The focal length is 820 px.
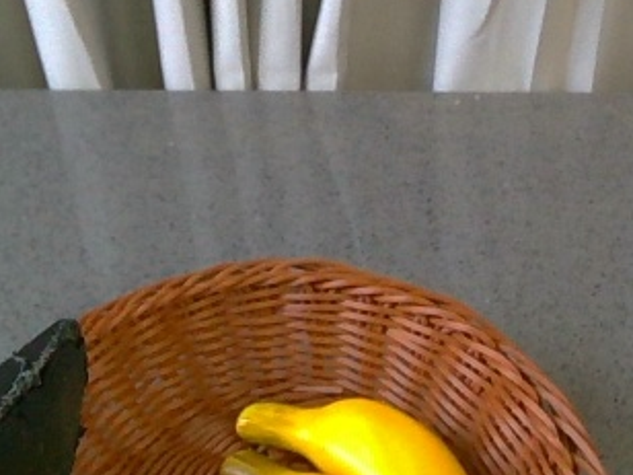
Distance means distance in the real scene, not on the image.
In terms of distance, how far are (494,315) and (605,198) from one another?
0.443ft

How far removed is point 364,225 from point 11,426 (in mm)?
428

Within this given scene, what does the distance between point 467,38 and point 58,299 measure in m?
0.332

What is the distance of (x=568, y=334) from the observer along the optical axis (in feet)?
1.388

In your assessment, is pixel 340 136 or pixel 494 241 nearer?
pixel 494 241

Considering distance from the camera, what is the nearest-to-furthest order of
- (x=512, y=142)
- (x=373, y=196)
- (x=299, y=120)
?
(x=373, y=196) < (x=512, y=142) < (x=299, y=120)

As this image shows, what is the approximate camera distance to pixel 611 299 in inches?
17.38

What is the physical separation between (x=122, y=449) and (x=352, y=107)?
341 mm

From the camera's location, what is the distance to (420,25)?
61.4 cm

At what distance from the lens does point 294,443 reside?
337 mm

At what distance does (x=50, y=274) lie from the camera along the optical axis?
1.593 feet

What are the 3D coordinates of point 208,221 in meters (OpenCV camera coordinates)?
(-0.067, -0.011, 0.516)

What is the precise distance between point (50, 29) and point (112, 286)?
26.2cm

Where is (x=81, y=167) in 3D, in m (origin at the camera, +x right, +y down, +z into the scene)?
(-0.162, -0.049, 0.573)

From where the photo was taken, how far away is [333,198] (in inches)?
20.83

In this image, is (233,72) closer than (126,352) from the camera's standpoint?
No

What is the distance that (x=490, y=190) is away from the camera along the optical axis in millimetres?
526

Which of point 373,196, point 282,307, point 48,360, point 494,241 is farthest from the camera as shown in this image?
point 373,196

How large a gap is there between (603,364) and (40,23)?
47.9cm

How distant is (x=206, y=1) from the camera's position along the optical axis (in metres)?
0.622

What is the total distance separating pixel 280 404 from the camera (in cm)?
37.8

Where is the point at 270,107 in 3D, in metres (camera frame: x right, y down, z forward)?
(-0.035, -0.100, 0.626)

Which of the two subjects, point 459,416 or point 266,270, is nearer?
point 459,416
